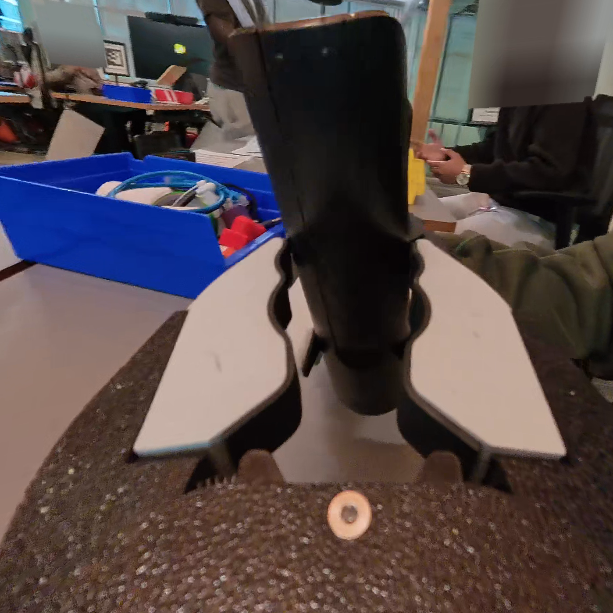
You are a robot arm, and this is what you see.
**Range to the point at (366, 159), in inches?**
3.4

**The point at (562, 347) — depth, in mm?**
311

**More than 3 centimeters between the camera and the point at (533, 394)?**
yep

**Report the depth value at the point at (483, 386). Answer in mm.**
70

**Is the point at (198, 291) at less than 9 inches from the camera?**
nope

